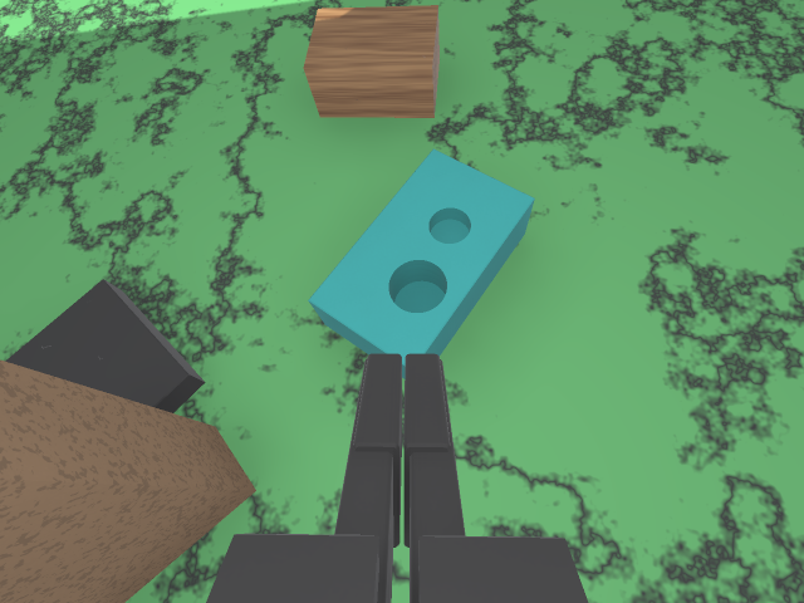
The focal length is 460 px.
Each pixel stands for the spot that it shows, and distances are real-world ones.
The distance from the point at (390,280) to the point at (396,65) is 107 millimeters.
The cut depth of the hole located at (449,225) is 8 millimeters.
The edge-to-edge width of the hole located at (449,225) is 16 millimeters.
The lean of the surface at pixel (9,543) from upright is 0°.
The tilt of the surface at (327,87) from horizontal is 90°.
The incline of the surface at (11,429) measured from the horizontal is 90°.
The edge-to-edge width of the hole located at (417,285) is 22 millimeters.
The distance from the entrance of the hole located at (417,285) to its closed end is 19 millimeters.
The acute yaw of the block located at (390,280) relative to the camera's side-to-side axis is 54°.
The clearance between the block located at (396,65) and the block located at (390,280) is 44 millimeters.
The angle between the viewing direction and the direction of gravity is 24°.
